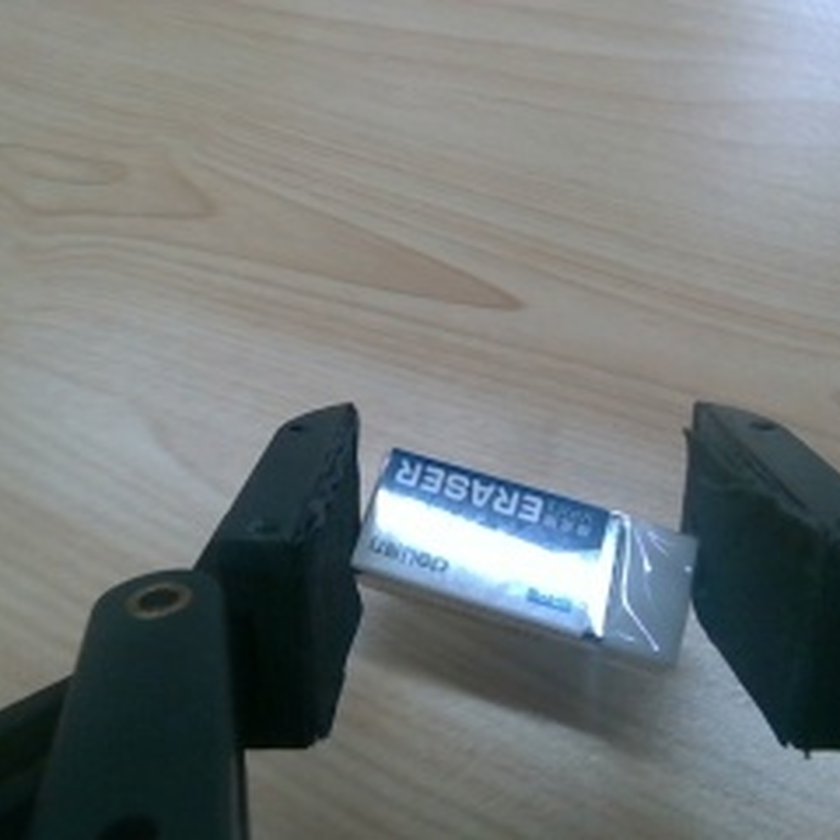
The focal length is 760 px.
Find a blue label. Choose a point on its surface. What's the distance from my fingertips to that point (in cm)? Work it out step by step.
Where the fingertips would meet: at (517, 463), depth ≈ 11.2 cm
Blue label: at (565, 523), depth ≈ 8.2 cm
Forward = object depth − fingertip depth = 8.2 − 11.2 = -3.0 cm
Right of the fingertips ≈ 0.3 cm
Down from the fingertips ≈ 0.5 cm
Total distance = √(forward² + right² + down²) = √((-3.0)² + 0.3² + 0.5²) = 3.1 cm
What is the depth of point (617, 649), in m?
0.08
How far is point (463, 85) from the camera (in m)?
0.18
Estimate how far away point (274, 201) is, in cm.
17.0
